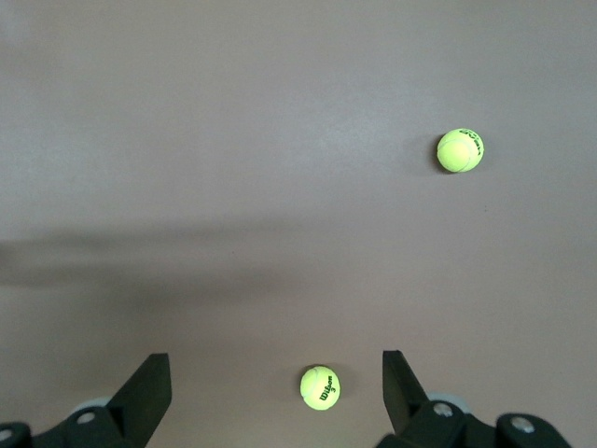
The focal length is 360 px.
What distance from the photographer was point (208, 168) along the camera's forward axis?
0.594m

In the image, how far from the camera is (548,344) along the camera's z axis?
638 mm

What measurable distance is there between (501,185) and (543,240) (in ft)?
0.403

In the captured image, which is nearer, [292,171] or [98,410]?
[98,410]

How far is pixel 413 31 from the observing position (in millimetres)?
558

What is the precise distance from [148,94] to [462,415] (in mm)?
615

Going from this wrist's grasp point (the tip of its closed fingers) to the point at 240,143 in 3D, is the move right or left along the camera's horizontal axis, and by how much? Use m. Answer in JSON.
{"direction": "left", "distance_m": 0.088}

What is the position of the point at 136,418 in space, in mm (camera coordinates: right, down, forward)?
(-55, 65, 120)

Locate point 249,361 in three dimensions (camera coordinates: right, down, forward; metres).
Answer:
(-0.092, 0.244, 0.646)

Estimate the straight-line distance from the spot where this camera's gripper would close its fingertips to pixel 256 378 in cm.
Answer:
53.8

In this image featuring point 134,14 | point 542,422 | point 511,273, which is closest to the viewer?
point 542,422

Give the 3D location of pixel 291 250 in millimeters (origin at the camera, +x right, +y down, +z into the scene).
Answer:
(-16, 43, 614)

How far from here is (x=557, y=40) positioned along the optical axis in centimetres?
55.8

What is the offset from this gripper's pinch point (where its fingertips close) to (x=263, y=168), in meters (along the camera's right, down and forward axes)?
(-0.050, -0.153, 0.429)

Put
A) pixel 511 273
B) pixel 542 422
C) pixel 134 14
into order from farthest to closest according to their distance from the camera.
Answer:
1. pixel 511 273
2. pixel 134 14
3. pixel 542 422

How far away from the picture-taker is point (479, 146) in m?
0.536

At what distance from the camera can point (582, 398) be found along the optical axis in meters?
0.653

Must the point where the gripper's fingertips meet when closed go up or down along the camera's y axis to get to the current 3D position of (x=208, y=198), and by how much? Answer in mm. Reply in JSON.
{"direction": "up", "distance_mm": 105}

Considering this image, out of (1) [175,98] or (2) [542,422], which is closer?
(2) [542,422]

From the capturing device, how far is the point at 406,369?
0.130 m

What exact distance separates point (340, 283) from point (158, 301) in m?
0.321

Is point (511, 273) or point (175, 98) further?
point (511, 273)

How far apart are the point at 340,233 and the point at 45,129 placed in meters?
0.515

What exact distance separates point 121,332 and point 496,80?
2.499 ft

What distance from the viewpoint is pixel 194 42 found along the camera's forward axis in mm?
563

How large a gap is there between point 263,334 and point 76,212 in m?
0.382

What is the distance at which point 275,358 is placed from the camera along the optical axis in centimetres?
64.5
